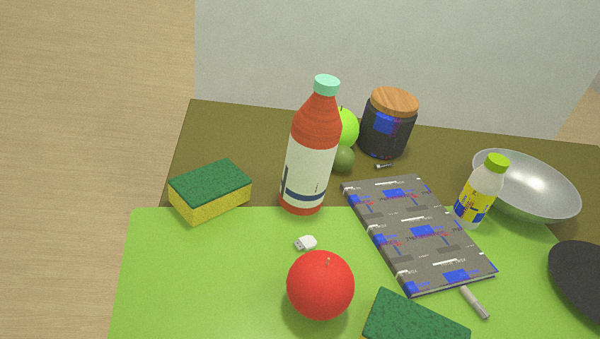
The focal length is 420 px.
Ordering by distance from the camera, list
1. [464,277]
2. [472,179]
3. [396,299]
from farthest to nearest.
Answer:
[472,179] > [464,277] > [396,299]

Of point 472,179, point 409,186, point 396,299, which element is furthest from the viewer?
point 409,186

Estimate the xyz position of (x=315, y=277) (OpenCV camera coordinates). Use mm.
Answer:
(15, 110, 421)

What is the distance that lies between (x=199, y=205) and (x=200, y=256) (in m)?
0.062

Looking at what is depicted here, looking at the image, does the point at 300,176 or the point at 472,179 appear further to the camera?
the point at 472,179

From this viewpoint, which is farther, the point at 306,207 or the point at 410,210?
the point at 410,210

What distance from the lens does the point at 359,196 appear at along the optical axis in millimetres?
612

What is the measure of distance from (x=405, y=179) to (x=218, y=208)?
0.990 feet

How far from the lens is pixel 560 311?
523 millimetres

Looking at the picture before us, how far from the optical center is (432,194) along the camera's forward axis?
64.5 centimetres

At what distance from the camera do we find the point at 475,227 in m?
0.615

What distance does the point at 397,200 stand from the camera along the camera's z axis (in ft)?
2.035

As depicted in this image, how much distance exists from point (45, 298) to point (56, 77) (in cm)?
155.1

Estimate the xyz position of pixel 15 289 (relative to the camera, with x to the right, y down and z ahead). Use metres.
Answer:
(-0.953, 0.405, 1.394)

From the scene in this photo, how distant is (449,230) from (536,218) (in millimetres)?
131

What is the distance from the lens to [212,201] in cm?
52.7

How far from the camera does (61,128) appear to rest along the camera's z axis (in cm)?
208.7

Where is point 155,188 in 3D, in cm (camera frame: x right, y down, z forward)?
(-65.2, 8.4, 187.2)

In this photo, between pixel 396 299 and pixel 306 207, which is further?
pixel 306 207

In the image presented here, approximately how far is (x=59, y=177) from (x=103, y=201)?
0.254 metres

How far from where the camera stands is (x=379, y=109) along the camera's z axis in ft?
2.191

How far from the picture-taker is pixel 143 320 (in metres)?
0.424

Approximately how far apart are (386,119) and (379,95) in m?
0.045
